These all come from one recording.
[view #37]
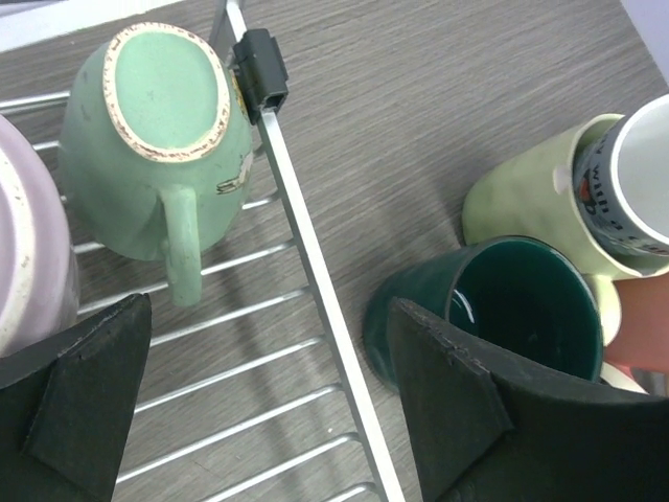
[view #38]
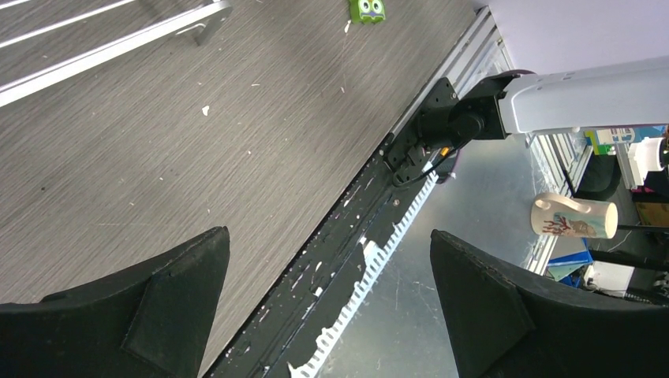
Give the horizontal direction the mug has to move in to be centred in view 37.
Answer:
Right
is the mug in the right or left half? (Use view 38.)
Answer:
Right
